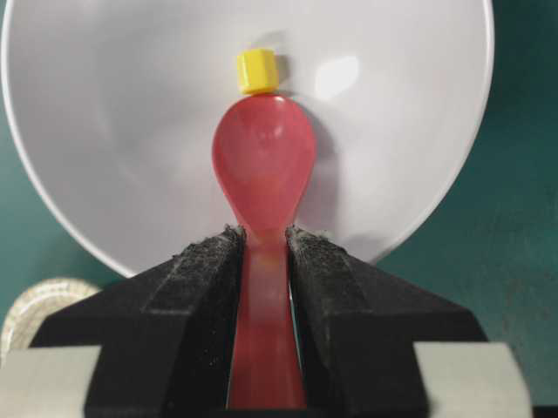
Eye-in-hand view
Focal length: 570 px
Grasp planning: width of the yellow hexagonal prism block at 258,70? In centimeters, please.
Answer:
about 1.6 cm
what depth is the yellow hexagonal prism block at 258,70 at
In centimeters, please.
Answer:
about 20.7 cm
